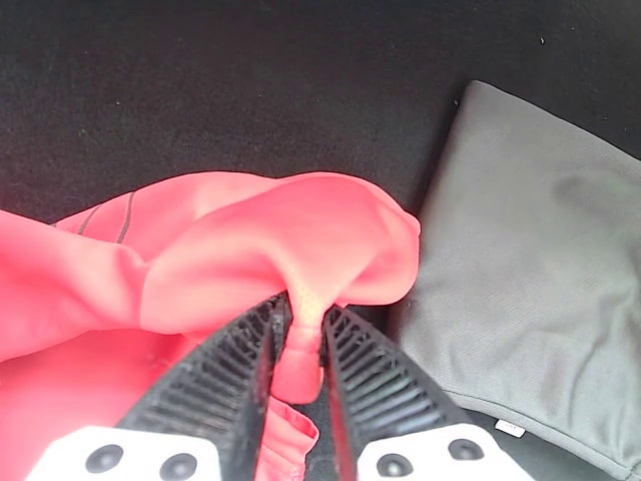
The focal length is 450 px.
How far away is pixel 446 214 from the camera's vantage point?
225 mm

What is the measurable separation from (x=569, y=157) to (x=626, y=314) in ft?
0.28

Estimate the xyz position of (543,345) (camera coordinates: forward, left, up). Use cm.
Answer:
(21.7, -10.8, -5.3)

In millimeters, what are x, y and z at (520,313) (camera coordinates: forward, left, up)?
(215, -97, -37)

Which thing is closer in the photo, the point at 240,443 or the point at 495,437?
the point at 240,443

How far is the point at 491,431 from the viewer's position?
0.24 meters

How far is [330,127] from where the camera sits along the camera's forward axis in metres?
0.24

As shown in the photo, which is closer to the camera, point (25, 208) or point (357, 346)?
point (357, 346)

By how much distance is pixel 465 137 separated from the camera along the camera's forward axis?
235 mm

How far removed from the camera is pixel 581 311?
0.22m

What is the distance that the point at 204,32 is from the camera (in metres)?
0.23

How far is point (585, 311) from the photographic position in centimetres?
22.4

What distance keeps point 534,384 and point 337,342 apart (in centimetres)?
14.9

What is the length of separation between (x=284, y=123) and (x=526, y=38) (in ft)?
0.47

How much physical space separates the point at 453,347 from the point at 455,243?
0.162ft

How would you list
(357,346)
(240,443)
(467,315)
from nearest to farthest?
(240,443) → (357,346) → (467,315)

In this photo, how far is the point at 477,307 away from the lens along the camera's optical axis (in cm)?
21.3

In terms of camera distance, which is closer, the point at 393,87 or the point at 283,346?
the point at 283,346

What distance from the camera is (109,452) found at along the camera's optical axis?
0.07m

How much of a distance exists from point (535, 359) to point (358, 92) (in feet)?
0.52

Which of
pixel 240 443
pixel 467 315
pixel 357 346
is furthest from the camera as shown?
pixel 467 315

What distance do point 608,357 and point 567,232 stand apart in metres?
0.07

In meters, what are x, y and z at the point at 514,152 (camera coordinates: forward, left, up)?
(0.234, -0.102, 0.042)
